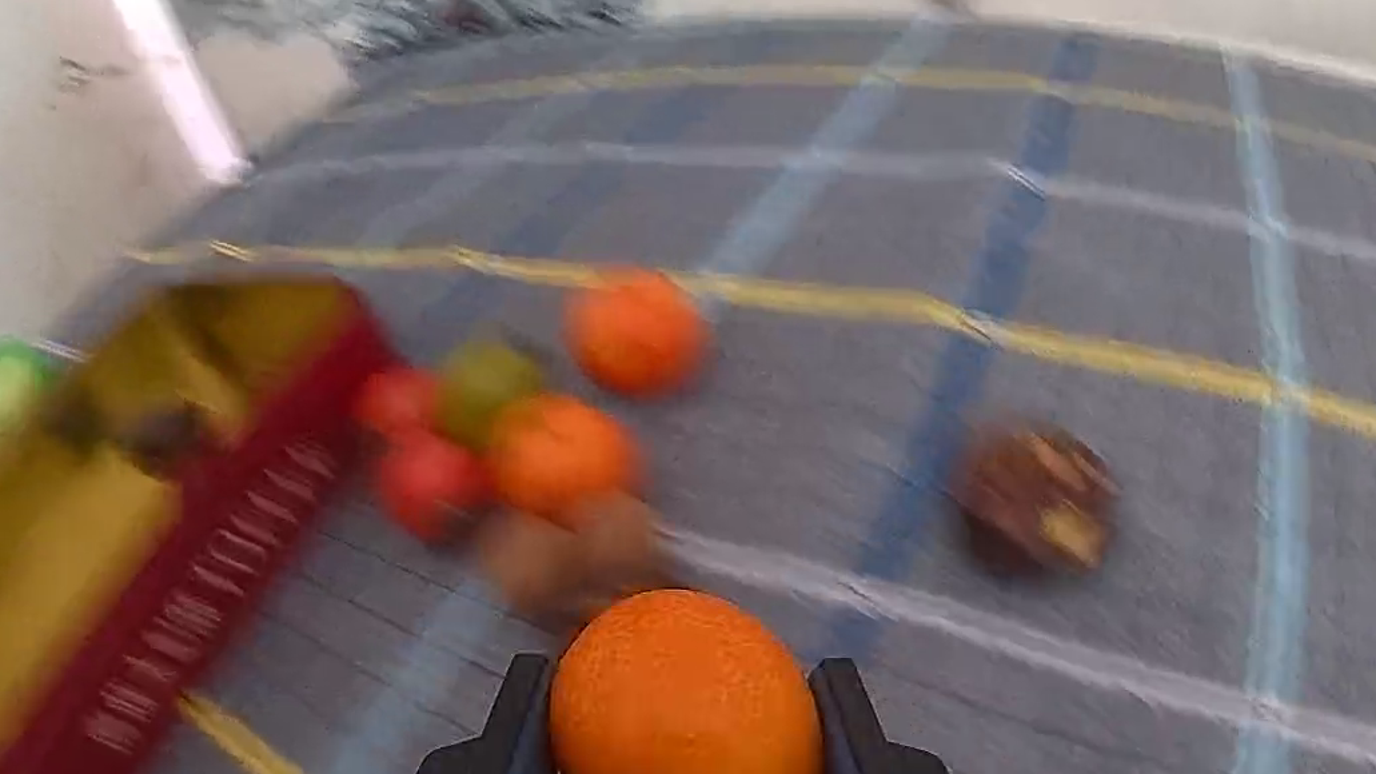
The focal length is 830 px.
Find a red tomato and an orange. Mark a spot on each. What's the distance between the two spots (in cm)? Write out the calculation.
Red tomato: pixel (434, 483), depth ~ 22.6 cm
Orange: pixel (686, 730), depth ~ 9.9 cm
Difference across the image ~ 7.5 cm
Depth difference = 22.6 - 9.9 = 12.7 cm
Total distance = sqrt(difference across the image**2 + depth difference**2) = sqrt(7.5**2 + 12.7**2) = 14.7 cm
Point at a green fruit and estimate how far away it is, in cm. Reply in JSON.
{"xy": [486, 375], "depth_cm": 24.1}
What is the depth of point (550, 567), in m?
0.20
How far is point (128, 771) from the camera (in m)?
0.20
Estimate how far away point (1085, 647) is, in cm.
16.9
